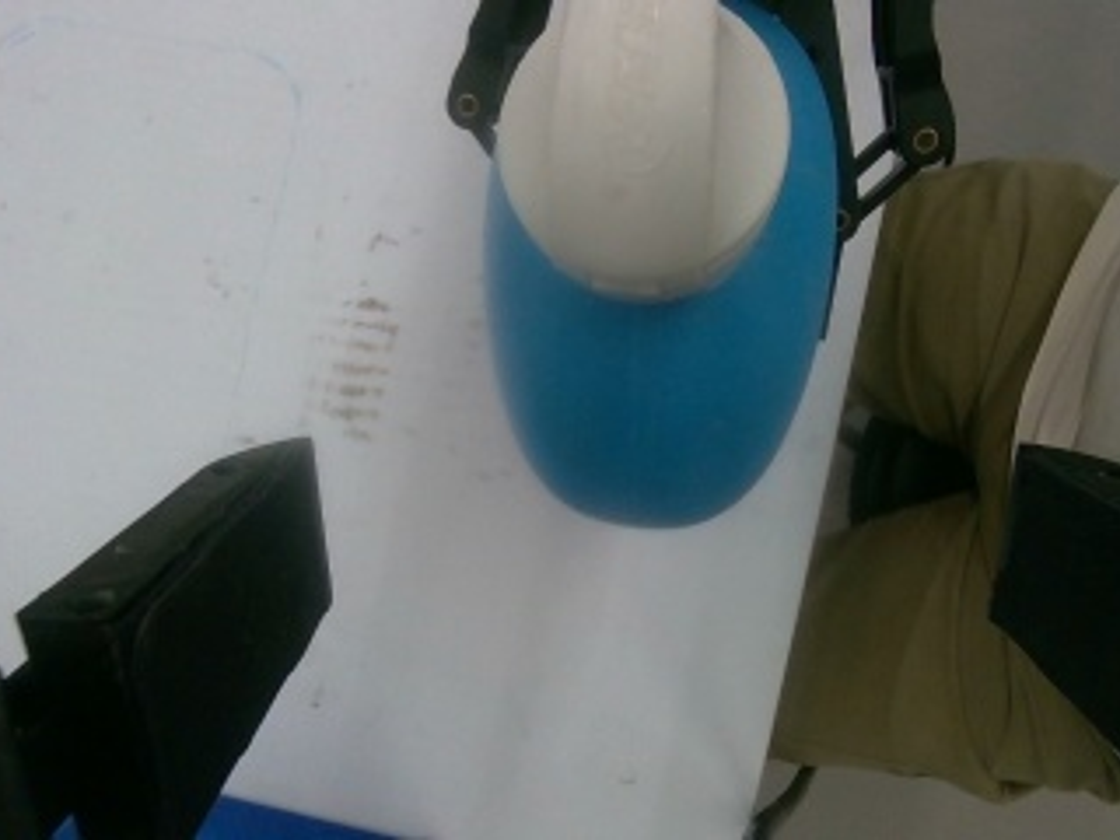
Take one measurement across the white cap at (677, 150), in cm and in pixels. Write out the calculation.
Physical size ≈ 3.5 cm
Endpoints: (498, 150), (785, 150)
Size in the image = 785 - 498 = 287 px
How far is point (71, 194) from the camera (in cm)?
40.3
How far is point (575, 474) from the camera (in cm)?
12.4
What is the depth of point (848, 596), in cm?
52.1
